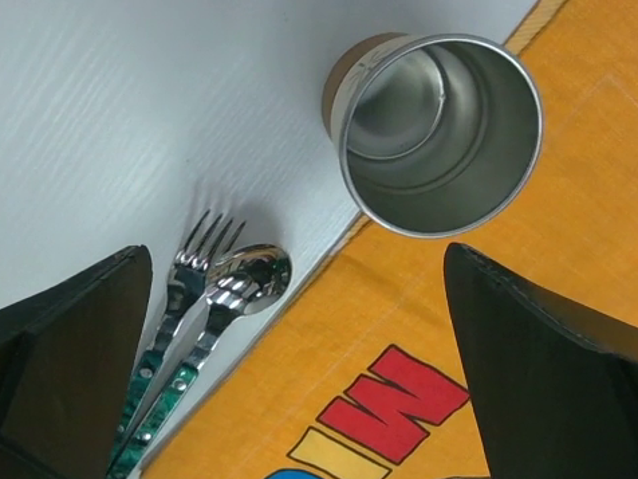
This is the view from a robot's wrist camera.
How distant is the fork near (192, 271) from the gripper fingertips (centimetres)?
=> approximately 15.3 cm
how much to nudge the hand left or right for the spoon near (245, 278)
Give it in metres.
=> left: 0.026 m
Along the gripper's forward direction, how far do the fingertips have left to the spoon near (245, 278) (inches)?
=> approximately 2.3 in
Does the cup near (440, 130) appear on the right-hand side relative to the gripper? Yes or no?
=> yes
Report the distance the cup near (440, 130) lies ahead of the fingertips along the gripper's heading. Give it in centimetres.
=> approximately 10.8 cm
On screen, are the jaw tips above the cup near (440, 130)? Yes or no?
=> no
